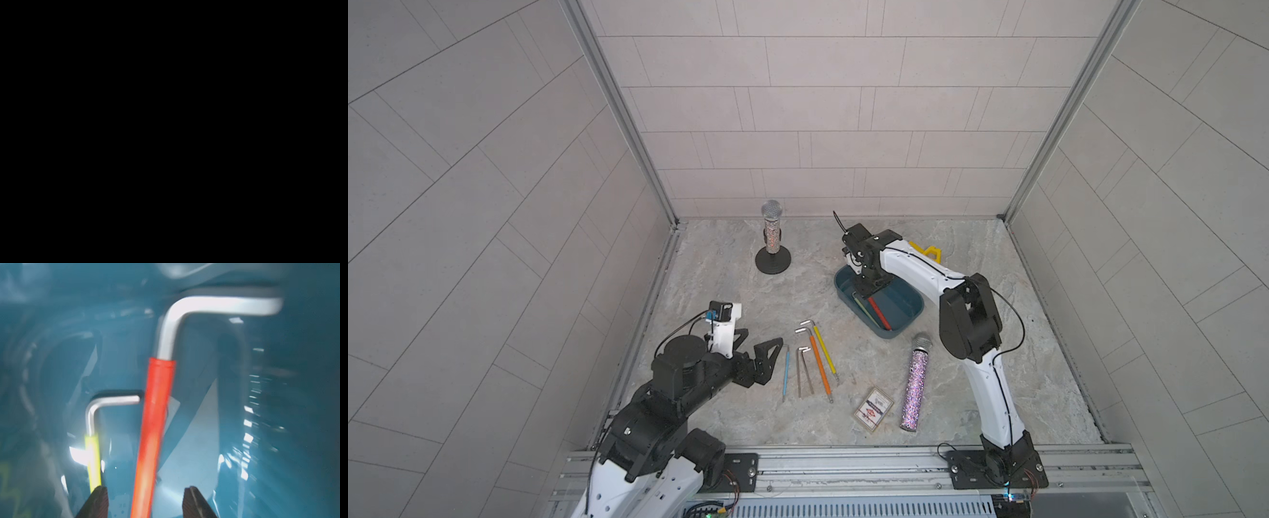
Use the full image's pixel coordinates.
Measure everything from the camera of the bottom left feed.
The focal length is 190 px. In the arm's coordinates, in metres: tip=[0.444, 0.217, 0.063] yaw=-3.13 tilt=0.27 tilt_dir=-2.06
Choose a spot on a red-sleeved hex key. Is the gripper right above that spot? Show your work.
Red-sleeved hex key: at (153, 430)
Where the gripper would land: (142, 461)
Gap right in the image ≈ 0.006 m
Gap up in the image ≈ 0.020 m
Image right, in the arm's axes = (cos(yaw), sin(yaw)) = (cos(-3.13), sin(-3.13)) = (-1.000, -0.012)
Image up, in the arm's axes = (-sin(yaw), cos(yaw)) = (0.012, -1.000)
Move = gap right × image right + gap up × image up = 0.006 × (-1.000, -0.012) + 0.020 × (0.012, -1.000) = (-0.006, -0.020) m
Goal = tip + move = (0.444, 0.217) + (-0.006, -0.020) = (0.438, 0.197) m
Length of the move = √((-0.006)² + (-0.020)²) = 0.021 m
Lined up (within 0.02 m)? 0.021 ≥ 0.02, so no
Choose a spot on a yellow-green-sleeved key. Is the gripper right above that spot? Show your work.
Yellow-green-sleeved key: at (94, 455)
Where the gripper would land: (142, 461)
Gap right in the image ≈ -0.031 m
Gap up in the image ≈ 0.000 m
Image right, in the arm's axes = (cos(yaw), sin(yaw)) = (cos(-3.13), sin(-3.13)) = (-1.000, -0.012)
Image up, in the arm's axes = (-sin(yaw), cos(yaw)) = (0.012, -1.000)
Move = gap right × image right + gap up × image up = -0.031 × (-1.000, -0.012) + 0.000 × (0.012, -1.000) = (0.031, 0.000) m
Goal = tip + move = (0.444, 0.217) + (0.031, 0.000) = (0.475, 0.217) m
Length of the move = √(0.031² + 0.000²) = 0.031 m
Lined up (within 0.02 m)? 0.031 ≥ 0.02, so no
